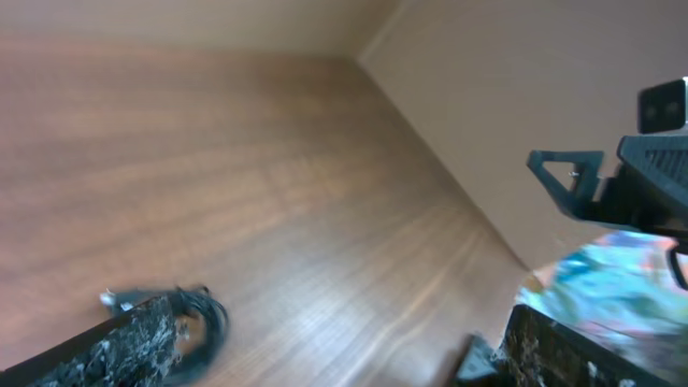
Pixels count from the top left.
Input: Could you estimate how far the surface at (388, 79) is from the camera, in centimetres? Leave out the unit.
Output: 102.6
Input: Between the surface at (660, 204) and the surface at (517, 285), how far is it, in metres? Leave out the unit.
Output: 0.637
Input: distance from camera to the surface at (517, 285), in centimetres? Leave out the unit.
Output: 84.7
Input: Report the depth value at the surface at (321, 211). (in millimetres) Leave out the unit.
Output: 600
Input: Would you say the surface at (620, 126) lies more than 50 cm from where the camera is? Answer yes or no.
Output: yes
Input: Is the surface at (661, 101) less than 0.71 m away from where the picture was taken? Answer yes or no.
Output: yes
